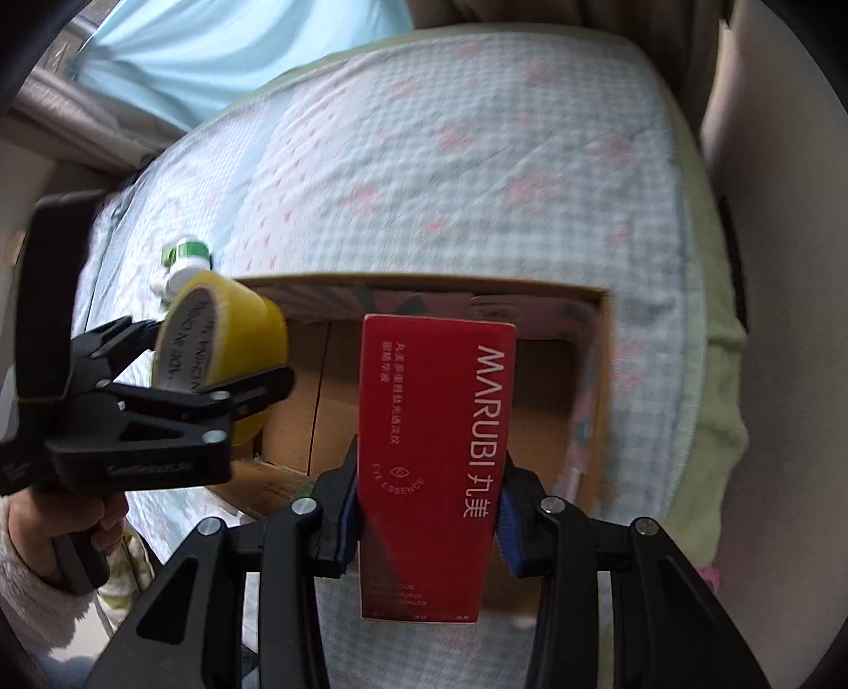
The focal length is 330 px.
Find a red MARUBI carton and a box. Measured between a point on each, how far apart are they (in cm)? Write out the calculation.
Red MARUBI carton: at (434, 379), depth: about 8.2 cm
Box: at (561, 383), depth: about 21.4 cm
Offset in the image plane: about 9.4 cm
Depth offset = 21.4 - 8.2 = 13.2 cm
Straight-line distance = sqrt(offset in the image plane^2 + depth offset^2) = sqrt(9.4^2 + 13.2^2) = 16.2 cm
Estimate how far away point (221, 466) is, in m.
0.090
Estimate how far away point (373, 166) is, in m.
0.310
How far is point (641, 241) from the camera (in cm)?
20.9
